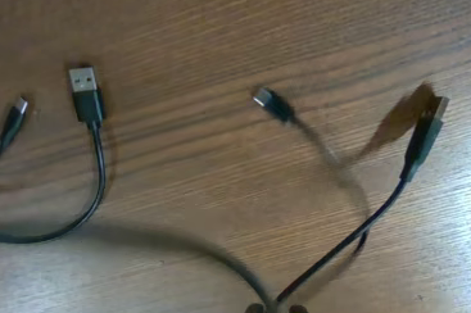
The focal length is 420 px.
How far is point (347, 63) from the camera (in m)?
0.228
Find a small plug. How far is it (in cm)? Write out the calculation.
Position in the image: (429, 126)
Endpoints: (404, 180), (441, 98)
Size in the image = √((441 − 404)² + (180 − 98)²) = 90 px
True size ≈ 5.2 cm
Depth = focal length × true size ÷ size in the image = 420 × 5.2 ÷ 90 = 24.3 cm
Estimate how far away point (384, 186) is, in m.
0.256
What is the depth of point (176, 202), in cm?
26.4
